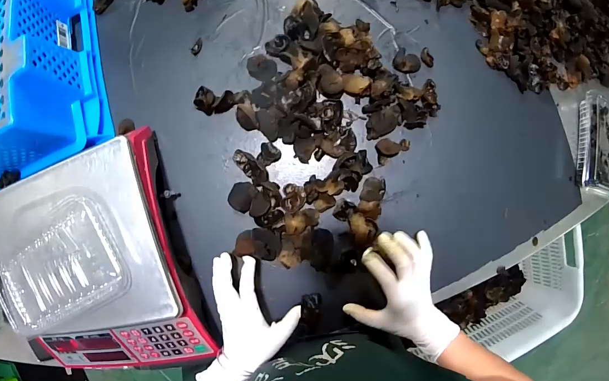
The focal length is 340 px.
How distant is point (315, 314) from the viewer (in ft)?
1.413

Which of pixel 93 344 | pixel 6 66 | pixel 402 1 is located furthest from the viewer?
pixel 402 1

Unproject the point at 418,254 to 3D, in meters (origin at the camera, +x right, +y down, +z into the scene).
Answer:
(0.143, 0.083, 0.410)

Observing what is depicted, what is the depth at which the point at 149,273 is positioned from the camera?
0.346 meters

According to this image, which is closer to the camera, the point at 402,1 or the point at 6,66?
the point at 6,66

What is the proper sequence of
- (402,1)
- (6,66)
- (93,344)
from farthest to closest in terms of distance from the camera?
(402,1) → (93,344) → (6,66)

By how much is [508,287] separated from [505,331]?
0.160 meters

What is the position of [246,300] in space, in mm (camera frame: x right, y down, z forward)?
(-65, 131, 385)

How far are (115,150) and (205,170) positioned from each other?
131 millimetres

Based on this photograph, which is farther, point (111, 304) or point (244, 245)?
point (244, 245)

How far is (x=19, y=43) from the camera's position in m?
0.289

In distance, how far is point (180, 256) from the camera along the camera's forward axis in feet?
1.440

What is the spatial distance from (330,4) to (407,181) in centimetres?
27.6

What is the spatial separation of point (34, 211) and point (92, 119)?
0.548 feet

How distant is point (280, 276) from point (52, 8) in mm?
552

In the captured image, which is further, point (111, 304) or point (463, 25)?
point (463, 25)

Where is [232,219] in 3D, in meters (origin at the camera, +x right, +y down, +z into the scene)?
(-0.093, 0.040, 0.441)

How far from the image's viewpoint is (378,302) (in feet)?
1.440

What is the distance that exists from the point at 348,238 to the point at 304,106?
0.577 ft

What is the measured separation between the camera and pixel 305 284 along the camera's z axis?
0.454m

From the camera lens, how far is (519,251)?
44.6 cm

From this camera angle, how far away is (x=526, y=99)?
44.2cm

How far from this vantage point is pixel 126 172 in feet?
1.140
